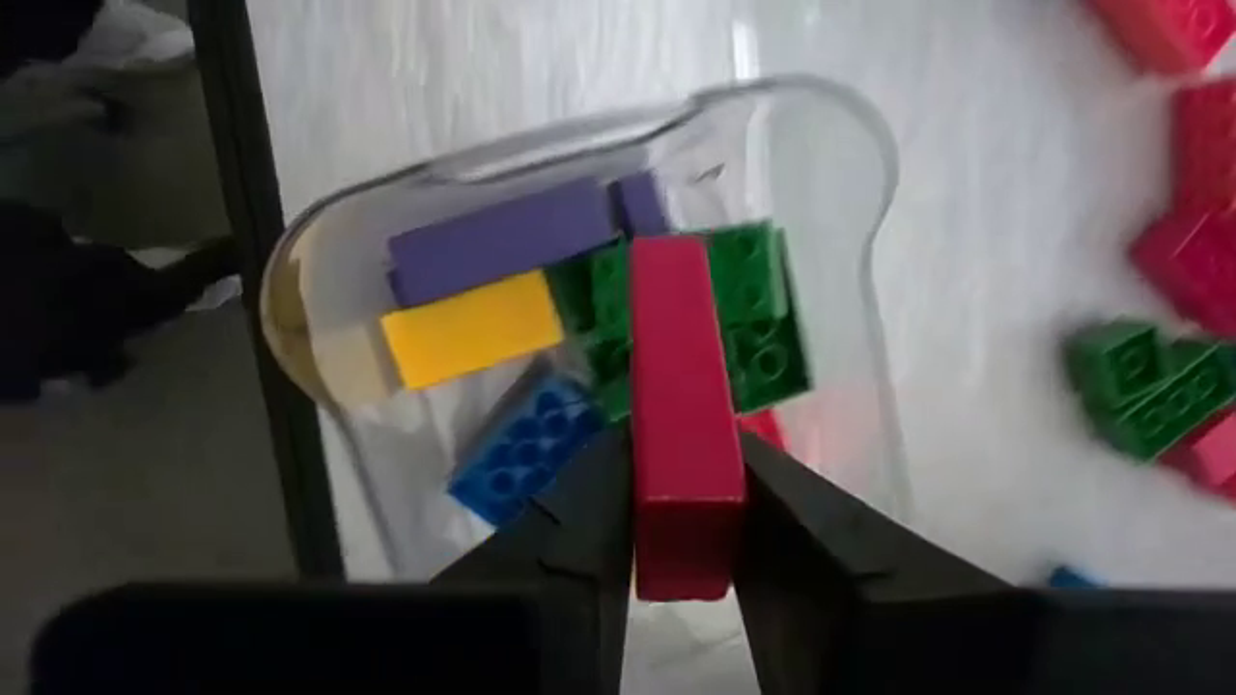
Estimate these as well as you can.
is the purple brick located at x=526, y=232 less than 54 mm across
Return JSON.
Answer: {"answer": true}
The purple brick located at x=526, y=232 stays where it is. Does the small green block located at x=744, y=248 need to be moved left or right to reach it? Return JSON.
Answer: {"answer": "left"}
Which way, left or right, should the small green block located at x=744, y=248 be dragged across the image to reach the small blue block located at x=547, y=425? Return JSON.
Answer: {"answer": "left"}
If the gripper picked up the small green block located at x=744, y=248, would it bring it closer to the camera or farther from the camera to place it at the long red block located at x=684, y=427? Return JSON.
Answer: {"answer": "closer"}
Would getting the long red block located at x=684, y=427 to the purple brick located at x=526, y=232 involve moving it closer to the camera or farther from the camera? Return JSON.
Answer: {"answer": "farther"}
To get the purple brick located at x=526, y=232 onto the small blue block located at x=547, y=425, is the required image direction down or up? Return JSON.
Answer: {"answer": "down"}
